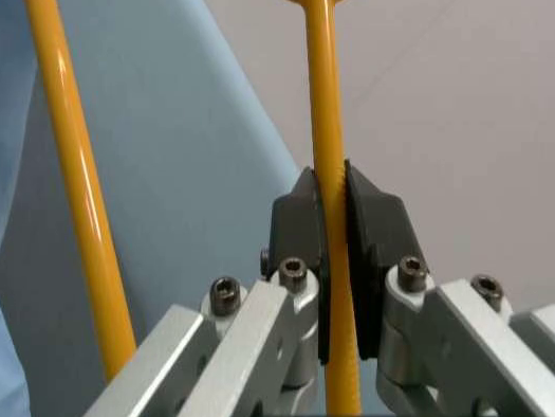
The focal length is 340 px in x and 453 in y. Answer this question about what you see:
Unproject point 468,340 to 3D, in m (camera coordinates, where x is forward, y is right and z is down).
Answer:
(0.065, 0.037, 0.019)

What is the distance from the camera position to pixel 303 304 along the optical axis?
0.086 meters

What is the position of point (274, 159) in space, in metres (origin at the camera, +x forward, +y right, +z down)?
(0.715, -0.006, -0.077)

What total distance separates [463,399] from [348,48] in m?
0.711

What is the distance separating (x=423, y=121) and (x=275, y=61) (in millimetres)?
324

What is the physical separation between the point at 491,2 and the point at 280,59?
1.388ft

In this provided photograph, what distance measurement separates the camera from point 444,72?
25.30 inches

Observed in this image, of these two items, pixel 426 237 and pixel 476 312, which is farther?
pixel 426 237

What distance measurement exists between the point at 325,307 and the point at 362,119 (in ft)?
2.084

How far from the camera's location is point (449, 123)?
63.3 centimetres

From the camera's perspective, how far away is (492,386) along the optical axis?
2.35 inches

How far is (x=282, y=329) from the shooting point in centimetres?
7.7

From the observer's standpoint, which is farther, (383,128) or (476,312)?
(383,128)

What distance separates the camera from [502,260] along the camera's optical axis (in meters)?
0.581

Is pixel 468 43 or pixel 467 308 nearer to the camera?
pixel 467 308

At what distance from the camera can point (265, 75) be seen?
0.749 meters

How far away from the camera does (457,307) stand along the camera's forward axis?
0.227 feet

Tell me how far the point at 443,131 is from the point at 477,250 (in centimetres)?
17.6

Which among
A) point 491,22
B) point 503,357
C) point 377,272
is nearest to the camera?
point 503,357

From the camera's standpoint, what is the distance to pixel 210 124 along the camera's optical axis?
29.40 inches

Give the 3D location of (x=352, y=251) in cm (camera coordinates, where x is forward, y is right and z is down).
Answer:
(11.2, 2.5, 1.1)

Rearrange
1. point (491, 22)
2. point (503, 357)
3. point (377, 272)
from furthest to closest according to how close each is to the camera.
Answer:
point (491, 22) → point (377, 272) → point (503, 357)

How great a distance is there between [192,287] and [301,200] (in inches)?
24.58
